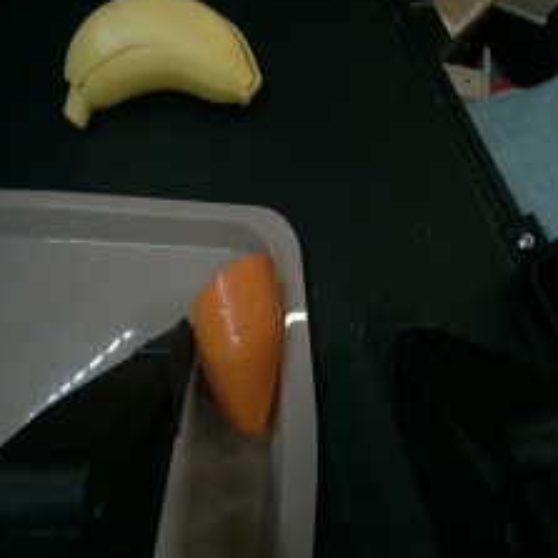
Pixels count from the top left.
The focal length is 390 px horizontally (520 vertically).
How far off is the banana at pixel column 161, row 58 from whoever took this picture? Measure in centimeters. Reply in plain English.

The banana at pixel column 161, row 58 lies at roughly 18.6 centimetres from the camera.

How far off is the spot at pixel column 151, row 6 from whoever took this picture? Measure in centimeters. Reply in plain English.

The spot at pixel column 151, row 6 lies at roughly 18.6 centimetres from the camera.

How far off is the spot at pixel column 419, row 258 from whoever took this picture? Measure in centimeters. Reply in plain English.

The spot at pixel column 419, row 258 lies at roughly 19.4 centimetres from the camera.

